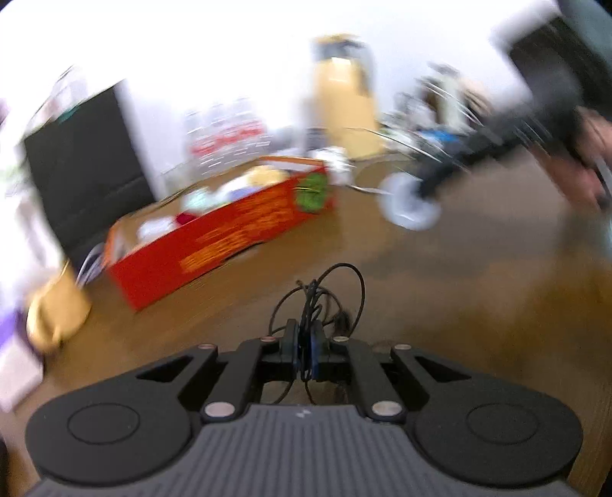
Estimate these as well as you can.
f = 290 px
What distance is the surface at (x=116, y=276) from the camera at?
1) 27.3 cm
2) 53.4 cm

1) 27.3 cm

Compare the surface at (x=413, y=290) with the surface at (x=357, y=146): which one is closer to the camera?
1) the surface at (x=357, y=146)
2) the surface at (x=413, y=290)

2) the surface at (x=413, y=290)

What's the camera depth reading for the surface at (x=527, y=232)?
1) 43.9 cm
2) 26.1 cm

2) 26.1 cm

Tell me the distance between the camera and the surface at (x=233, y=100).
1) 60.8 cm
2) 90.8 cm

1) 60.8 cm

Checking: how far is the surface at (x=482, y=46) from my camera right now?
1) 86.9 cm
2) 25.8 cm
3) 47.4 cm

1) 86.9 cm

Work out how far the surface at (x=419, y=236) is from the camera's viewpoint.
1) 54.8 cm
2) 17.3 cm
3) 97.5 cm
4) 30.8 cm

4) 30.8 cm

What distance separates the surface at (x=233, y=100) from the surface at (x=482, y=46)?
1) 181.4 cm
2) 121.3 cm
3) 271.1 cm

2) 121.3 cm

